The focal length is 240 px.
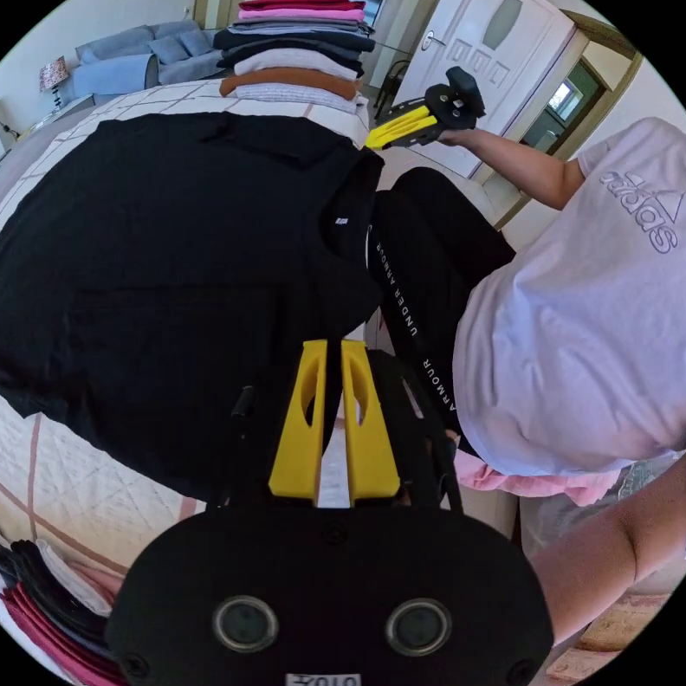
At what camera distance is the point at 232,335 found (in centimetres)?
20.7

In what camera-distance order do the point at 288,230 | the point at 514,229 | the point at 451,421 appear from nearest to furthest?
the point at 288,230 < the point at 451,421 < the point at 514,229

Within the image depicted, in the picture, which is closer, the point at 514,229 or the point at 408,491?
the point at 408,491

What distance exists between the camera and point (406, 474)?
0.065 meters

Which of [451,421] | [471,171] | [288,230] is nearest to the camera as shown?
[288,230]

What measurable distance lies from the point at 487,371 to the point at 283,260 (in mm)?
297

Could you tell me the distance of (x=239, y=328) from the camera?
0.211m

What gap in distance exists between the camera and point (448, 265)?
416 mm

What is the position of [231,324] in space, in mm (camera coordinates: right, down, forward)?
(-104, -18, 210)

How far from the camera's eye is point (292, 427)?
0.077 meters

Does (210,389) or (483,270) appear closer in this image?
(210,389)

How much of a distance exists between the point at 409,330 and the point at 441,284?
0.099 meters

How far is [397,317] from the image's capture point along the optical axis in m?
0.446

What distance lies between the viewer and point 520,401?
0.834ft

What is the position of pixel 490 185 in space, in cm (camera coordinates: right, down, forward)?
(170.5, -176.4, 212.5)

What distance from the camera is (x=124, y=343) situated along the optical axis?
0.562 ft

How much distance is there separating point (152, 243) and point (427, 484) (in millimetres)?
327

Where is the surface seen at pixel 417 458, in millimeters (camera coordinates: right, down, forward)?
(24, 36, 69)

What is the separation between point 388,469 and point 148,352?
22.4 cm

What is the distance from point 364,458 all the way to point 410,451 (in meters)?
0.015

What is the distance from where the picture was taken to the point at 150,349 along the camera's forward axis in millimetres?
179

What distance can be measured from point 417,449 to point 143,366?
228 mm
